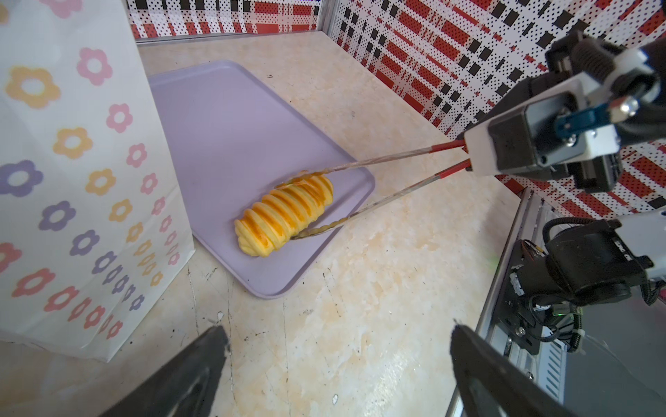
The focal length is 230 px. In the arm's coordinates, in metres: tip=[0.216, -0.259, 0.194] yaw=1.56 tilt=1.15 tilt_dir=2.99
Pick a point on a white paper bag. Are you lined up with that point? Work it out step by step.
White paper bag: at (95, 235)
Going straight down, the gripper lands at: (280, 378)
Offset right in the picture ≈ -0.127 m
Offset up in the picture ≈ 0.052 m
Picture right, in the arm's axes = (cos(yaw), sin(yaw)) = (cos(1.56), sin(1.56)) = (0.011, 1.000)
Picture up, in the arm's axes = (-sin(yaw), cos(yaw)) = (-1.000, 0.011)
Move = offset right × picture right + offset up × picture up = -0.127 × (0.011, 1.000) + 0.052 × (-1.000, 0.011) = (-0.053, -0.126) m
Target = tip + move = (0.216, -0.259) + (-0.053, -0.126) = (0.163, -0.385) m
Distance to move = √((-0.053)² + (-0.126)²) = 0.137 m
Lined up (within 0.02 m)? 0.137 ≥ 0.02, so no
